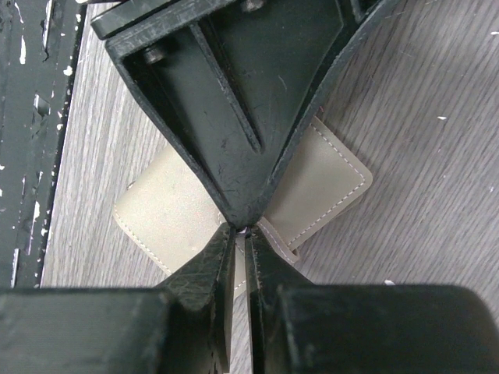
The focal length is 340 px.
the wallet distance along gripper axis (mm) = 12
